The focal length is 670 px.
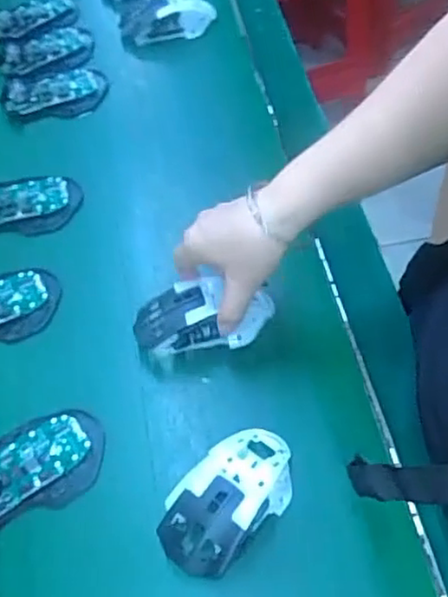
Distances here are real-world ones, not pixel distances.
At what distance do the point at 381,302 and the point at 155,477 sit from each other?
24.5cm

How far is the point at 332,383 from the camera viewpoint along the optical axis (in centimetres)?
54.6

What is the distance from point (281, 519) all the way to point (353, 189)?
0.791 feet

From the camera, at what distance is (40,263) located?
0.626 meters

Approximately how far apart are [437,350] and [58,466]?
0.290 m

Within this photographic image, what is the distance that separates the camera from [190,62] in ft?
2.676

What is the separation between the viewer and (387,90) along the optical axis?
0.425 metres

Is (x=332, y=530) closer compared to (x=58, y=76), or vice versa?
(x=332, y=530)

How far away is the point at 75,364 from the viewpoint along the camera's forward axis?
573mm

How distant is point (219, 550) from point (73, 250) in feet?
1.044

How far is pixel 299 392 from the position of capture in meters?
0.544

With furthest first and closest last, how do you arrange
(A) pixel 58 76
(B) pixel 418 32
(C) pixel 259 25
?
(B) pixel 418 32, (C) pixel 259 25, (A) pixel 58 76

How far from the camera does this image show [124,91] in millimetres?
782

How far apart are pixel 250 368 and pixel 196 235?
0.430 ft

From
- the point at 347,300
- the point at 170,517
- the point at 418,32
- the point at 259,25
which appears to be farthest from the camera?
the point at 418,32

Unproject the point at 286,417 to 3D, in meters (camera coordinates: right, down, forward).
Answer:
(0.050, 0.096, 0.530)

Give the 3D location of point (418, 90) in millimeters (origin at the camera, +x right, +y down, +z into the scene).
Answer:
(120, -128, 416)

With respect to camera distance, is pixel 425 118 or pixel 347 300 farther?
pixel 347 300

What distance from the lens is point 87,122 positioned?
75.8 cm

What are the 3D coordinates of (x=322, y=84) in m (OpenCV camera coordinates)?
(0.284, -0.612, 1.936)

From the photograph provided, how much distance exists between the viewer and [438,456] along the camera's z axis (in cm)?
41.7

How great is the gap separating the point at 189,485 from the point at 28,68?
540 millimetres

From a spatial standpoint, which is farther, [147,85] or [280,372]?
[147,85]
